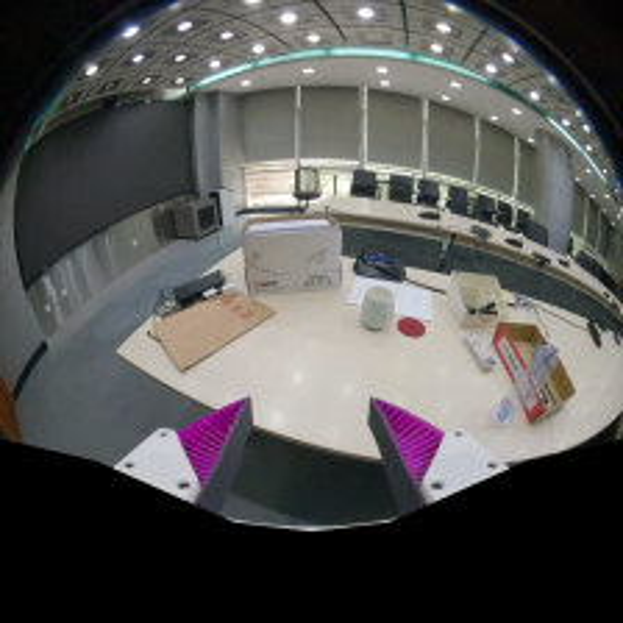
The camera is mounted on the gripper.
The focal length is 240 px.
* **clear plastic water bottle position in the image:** Not in view
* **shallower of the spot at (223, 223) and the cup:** The cup
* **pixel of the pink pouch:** No pink pouch visible
